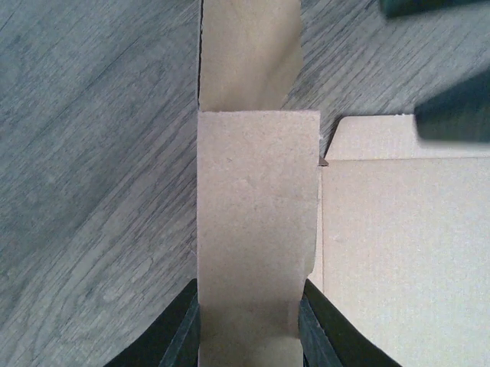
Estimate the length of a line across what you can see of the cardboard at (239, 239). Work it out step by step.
Actual size ≈ 2.9 cm
Edges: (197, 239), (315, 239)
Apparent size = 315 - 197 = 118 px
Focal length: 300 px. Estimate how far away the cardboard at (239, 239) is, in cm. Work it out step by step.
Depth = focal length × actual size / apparent size = 300 × 2.9 / 118 = 7.4 cm
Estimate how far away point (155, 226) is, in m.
0.21
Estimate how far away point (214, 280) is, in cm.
7.4
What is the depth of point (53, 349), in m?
0.22
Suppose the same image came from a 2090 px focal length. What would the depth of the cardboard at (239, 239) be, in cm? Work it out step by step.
Depth = focal length × actual size / apparent size = 2090 × 2.9 / 118 = 51.4 cm
